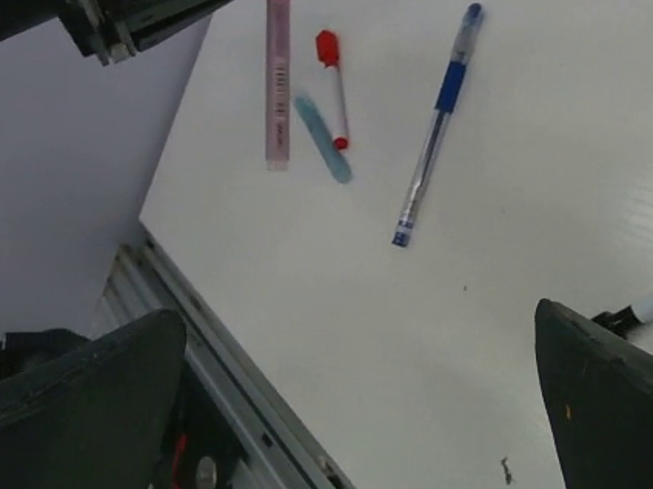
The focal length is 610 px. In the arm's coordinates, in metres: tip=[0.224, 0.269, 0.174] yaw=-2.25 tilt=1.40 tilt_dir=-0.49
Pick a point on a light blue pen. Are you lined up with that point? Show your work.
Light blue pen: at (322, 139)
Going straight down, the gripper lands at: (649, 393)
Error right in the image ≈ -0.195 m
Error up in the image ≈ 0.211 m
Image right, in the arm's axes = (cos(yaw), sin(yaw)) = (cos(-2.25), sin(-2.25)) = (-0.628, -0.778)
Image up, in the arm's axes = (-sin(yaw), cos(yaw)) = (0.778, -0.628)
Move = error right · image right + error up · image up = -0.195 · (-0.628, -0.778) + 0.211 · (0.778, -0.628) = (0.287, 0.019) m
Target = tip + move = (0.224, 0.269) + (0.287, 0.019) = (0.511, 0.288) m
Length of the move = √(0.287² + 0.019²) = 0.288 m
Lined up (within 0.02 m)? 0.288 ≥ 0.02, so no
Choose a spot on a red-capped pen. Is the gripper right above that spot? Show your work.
Red-capped pen: at (333, 89)
Going straight down, the gripper lands at: (649, 393)
Error right in the image ≈ -0.185 m
Error up in the image ≈ 0.252 m
Image right, in the arm's axes = (cos(yaw), sin(yaw)) = (cos(-2.25), sin(-2.25)) = (-0.628, -0.778)
Image up, in the arm's axes = (-sin(yaw), cos(yaw)) = (0.778, -0.628)
Move = error right · image right + error up · image up = -0.185 · (-0.628, -0.778) + 0.252 · (0.778, -0.628) = (0.312, -0.014) m
Target = tip + move = (0.224, 0.269) + (0.312, -0.014) = (0.536, 0.255) m
Length of the move = √(0.312² + (-0.014)²) = 0.312 m
Lined up (within 0.02 m)? 0.312 ≥ 0.02, so no
